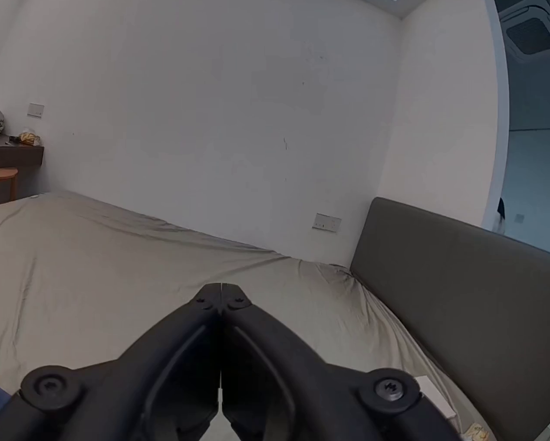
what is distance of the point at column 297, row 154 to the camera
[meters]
Roughly 1.42 meters
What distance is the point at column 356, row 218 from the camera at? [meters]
Roughly 1.57 meters
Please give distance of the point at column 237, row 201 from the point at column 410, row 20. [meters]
Roughly 1.77 meters
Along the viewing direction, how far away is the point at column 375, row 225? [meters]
Roughly 1.44 meters
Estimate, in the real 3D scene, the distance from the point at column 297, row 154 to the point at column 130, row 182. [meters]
Roughly 1.03 meters
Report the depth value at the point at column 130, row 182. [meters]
Roughly 1.30 meters
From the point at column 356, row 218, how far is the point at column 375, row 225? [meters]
Roughly 0.16 meters
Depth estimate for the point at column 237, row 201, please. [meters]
Roughly 1.43 meters
